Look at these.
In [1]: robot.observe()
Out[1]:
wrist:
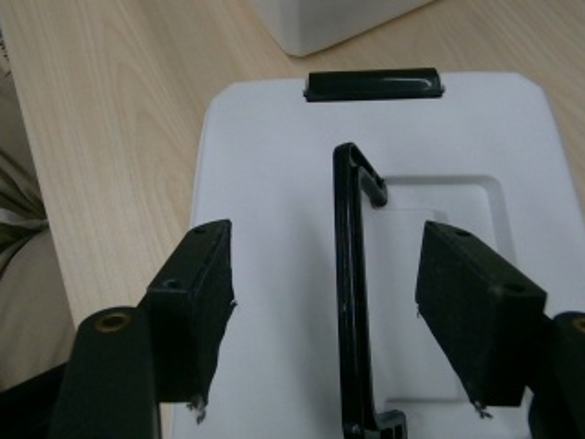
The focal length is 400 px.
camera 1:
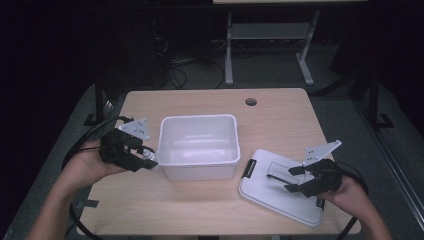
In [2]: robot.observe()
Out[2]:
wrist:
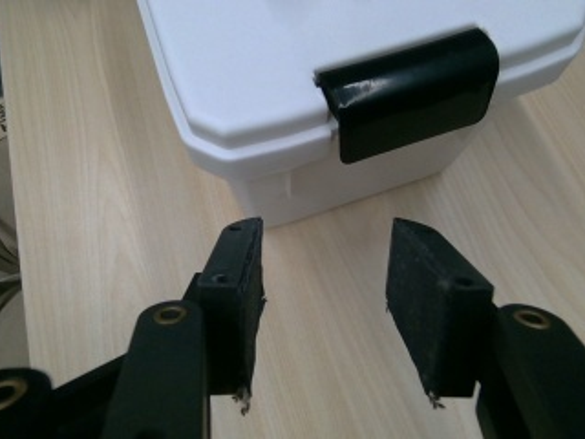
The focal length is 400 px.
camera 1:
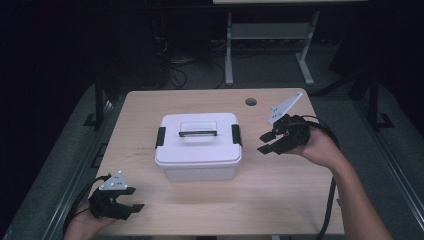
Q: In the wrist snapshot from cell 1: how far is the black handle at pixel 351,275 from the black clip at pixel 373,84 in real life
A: approx. 12.1cm
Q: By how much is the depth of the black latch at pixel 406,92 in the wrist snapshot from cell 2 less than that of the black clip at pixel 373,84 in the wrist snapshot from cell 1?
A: 6.2cm
